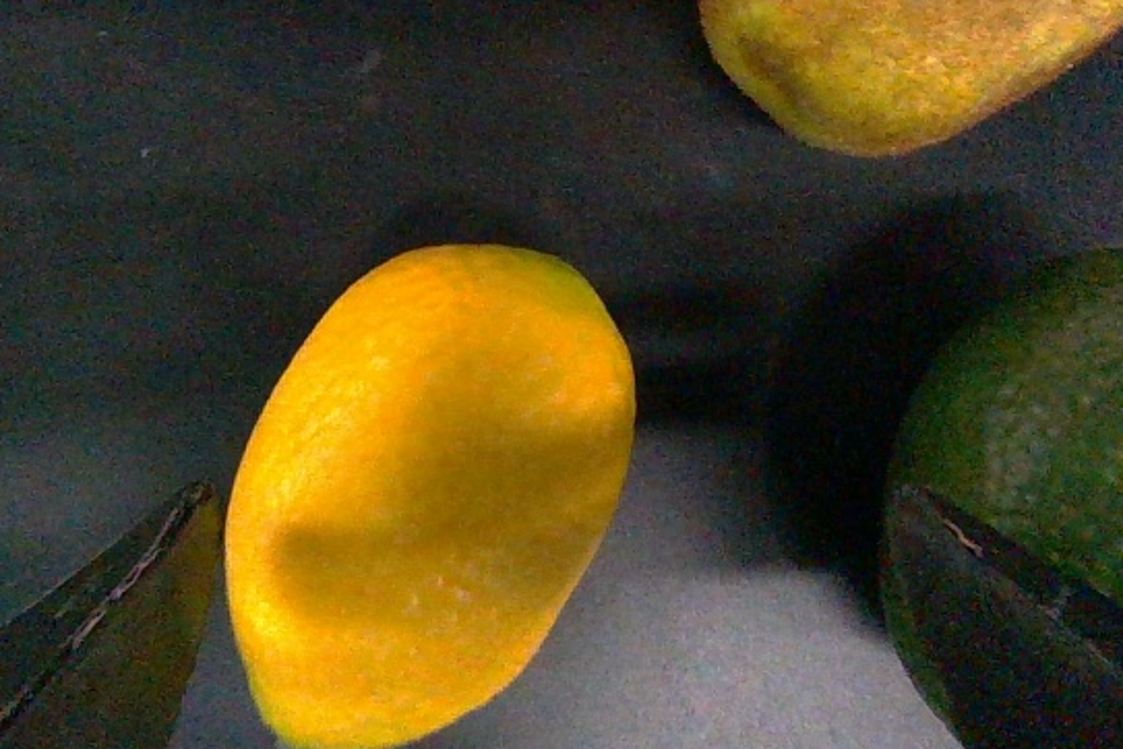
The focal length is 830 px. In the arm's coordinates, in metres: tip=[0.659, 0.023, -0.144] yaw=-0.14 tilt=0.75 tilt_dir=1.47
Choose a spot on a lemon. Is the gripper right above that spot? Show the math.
Lemon: pixel (427, 485)
Where the gripper would land: (539, 515)
Offset right in the image ~ -0.015 m
Offset up in the image ~ 0.004 m
Image right, in the arm's axes = (cos(yaw), sin(yaw)) = (cos(-0.14), sin(-0.14)) = (0.990, -0.140)
Image up, in the arm's axes = (-sin(yaw), cos(yaw)) = (0.140, 0.990)
Move = offset right * image right + offset up * image up = -0.015 * (0.990, -0.140) + 0.004 * (0.140, 0.990) = (-0.014, 0.006) m
New position = tip + move = (0.659, 0.023) + (-0.014, 0.006) = (0.645, 0.029) m
Distance to move = sqrt((-0.014)**2 + 0.006**2) = 0.015 m
Lined up (within 0.02 m)? 0.015 < 0.02, so yes
